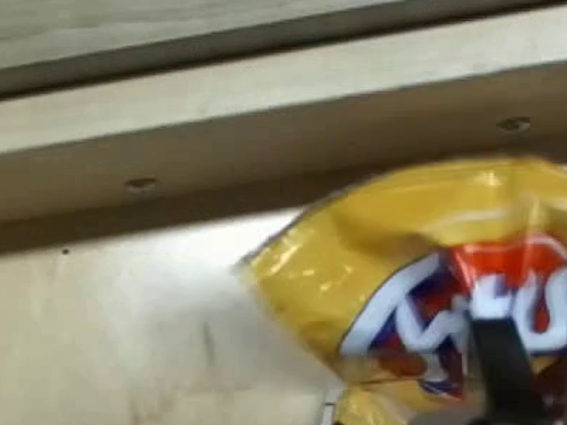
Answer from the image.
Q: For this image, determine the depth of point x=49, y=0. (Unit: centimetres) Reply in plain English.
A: Looking through the camera, point x=49, y=0 is about 21.2 cm away.
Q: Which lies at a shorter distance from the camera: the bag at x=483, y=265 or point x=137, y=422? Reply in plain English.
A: In the depth comparison of the bag at x=483, y=265 and point x=137, y=422, the closer one is the bag at x=483, y=265.
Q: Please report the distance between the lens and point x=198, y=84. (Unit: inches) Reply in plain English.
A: The depth of point x=198, y=84 is 8.7 in.
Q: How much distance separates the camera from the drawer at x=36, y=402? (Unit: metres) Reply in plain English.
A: The depth of the drawer at x=36, y=402 is 0.319 m.
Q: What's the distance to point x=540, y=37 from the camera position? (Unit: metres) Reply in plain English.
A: The range from the camera to point x=540, y=37 is 0.210 m.
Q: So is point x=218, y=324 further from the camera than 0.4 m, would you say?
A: no
